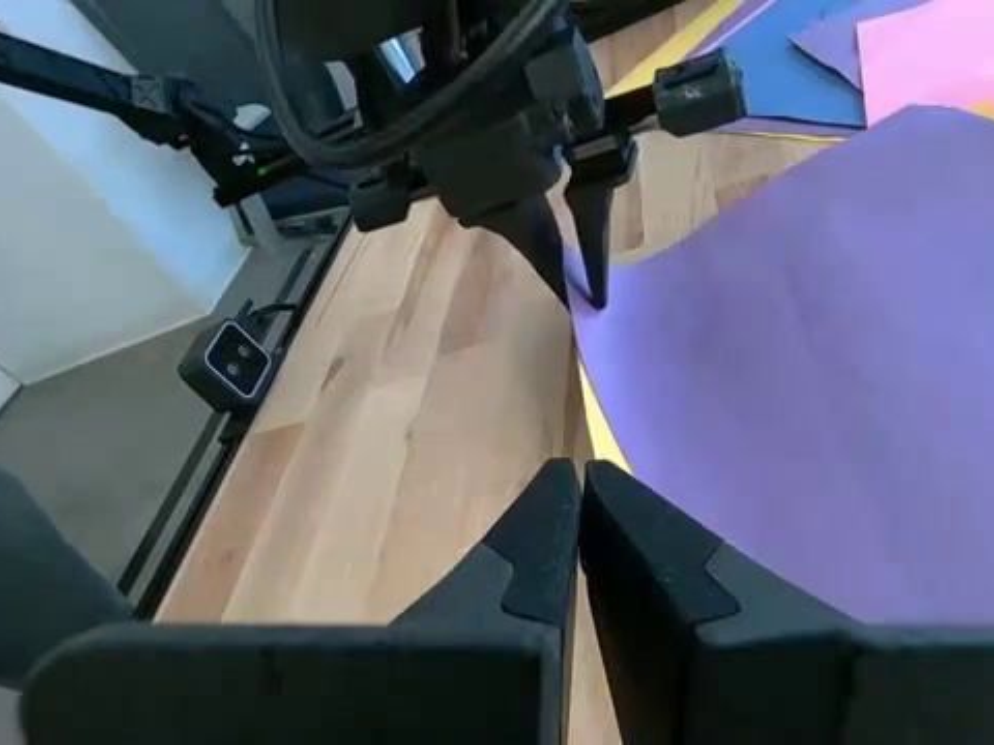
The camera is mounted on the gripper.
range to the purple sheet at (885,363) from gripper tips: 20.5 cm.
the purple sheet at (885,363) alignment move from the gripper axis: Right 13.2 cm and down 3.2 cm.
